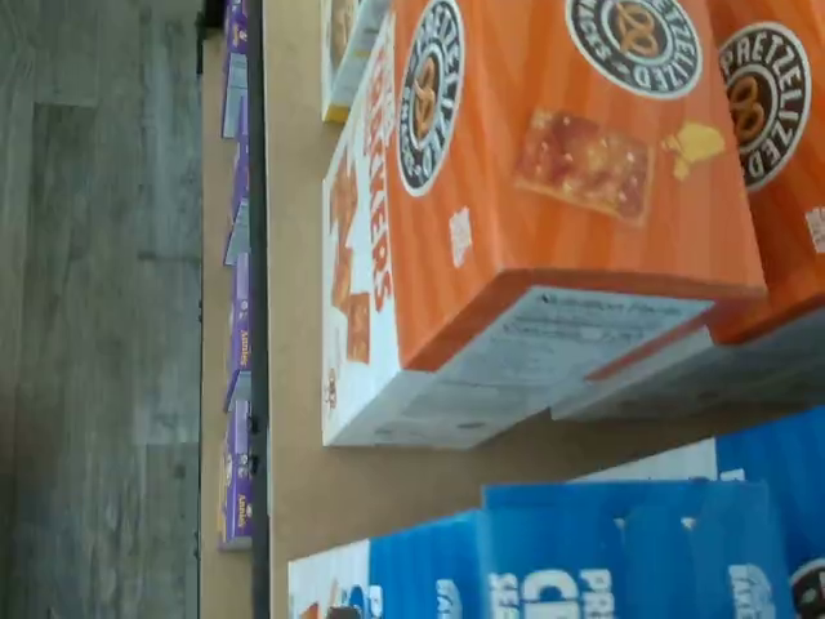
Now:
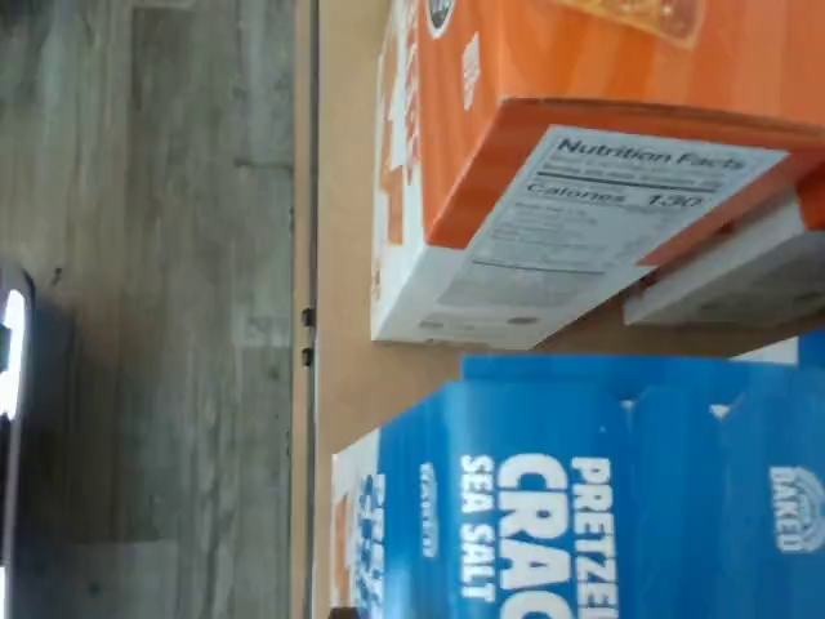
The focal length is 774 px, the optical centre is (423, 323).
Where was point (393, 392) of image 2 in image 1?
[346, 496]
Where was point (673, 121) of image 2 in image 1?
[629, 283]
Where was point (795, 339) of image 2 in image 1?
[712, 441]
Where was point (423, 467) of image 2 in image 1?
[440, 583]
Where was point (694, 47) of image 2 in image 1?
[643, 225]
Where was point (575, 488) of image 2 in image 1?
[584, 596]
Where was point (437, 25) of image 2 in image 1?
[414, 185]
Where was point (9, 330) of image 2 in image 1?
out of view
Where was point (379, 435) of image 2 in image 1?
[368, 549]
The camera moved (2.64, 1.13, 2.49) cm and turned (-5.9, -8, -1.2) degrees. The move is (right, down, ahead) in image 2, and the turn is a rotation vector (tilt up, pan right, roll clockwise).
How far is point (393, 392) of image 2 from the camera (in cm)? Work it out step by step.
Same point in image 1: (346, 496)
Lens distortion: small
Corrected for the turn = (346, 496) rotated by (5.9, 8, 1.2) degrees = (452, 413)
Disparity in x = 452 − 393 = 59 px
Pixels from centre = 452 − 423 = 29 px
Depth = (focal length × move right − pixels from centre × move ahead) ÷ disparity = (774 × 2.64 − 29 × 2.49) ÷ 59 = (2043.36 − 72.21) ÷ 59 = 1971.15 ÷ 59 = 33.4 cm
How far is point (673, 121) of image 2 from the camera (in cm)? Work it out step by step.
Same point in image 1: (629, 283)
Lens distortion: small
Corrected for the turn = (629, 283) rotated by (5.9, 8, 1.2) degrees = (755, 204)
Disparity in y = 204 − 121 = 83 px
Pixels from centre = 204 − 323 = -119 px
Depth = (focal length × move down − pixels from centre × move ahead) ÷ disparity = (774 × 1.13 − (-119) × 2.49) ÷ 83 = (874.62 − (-296.31)) ÷ 83 = 1170.93 ÷ 83 = 14.1 cm
